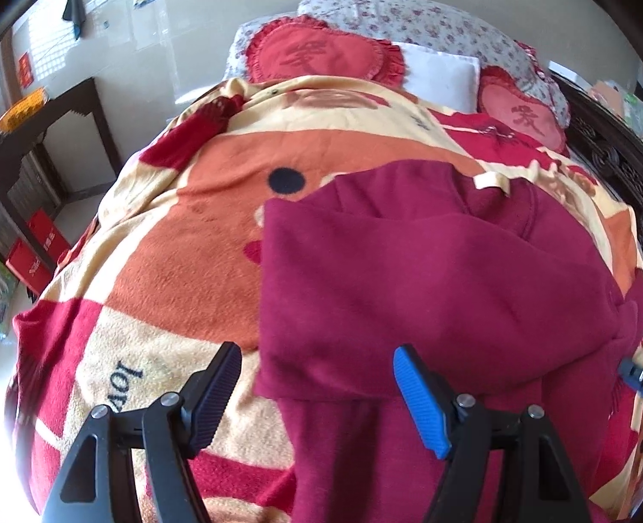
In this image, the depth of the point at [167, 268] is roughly 0.190 meters.
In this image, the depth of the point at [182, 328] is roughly 0.169 meters.
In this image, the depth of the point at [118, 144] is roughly 1.148 meters.
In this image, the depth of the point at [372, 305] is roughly 0.155 meters.
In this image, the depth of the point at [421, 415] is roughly 0.077 meters.
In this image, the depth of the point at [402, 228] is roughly 0.188 meters.
